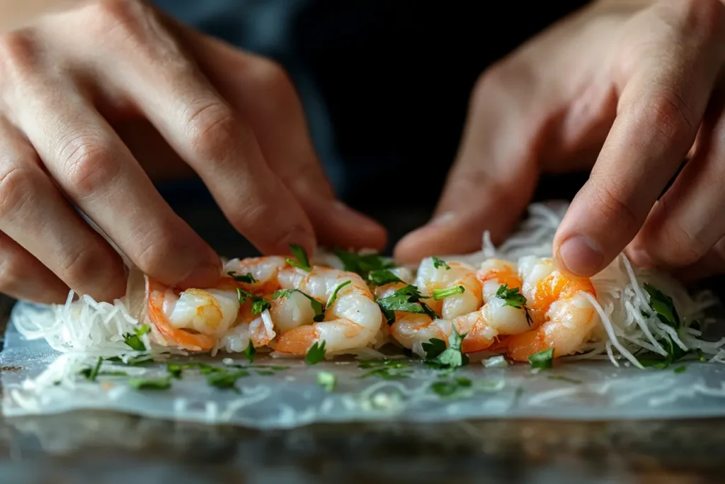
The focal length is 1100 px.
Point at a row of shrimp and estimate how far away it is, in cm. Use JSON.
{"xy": [360, 318], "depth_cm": 32.9}
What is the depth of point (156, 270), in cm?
34.5
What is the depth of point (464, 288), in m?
0.34
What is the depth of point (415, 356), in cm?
33.6
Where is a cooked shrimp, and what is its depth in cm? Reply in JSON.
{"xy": [338, 315], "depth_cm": 33.5}
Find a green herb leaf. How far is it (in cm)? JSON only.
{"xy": [362, 263], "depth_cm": 38.0}
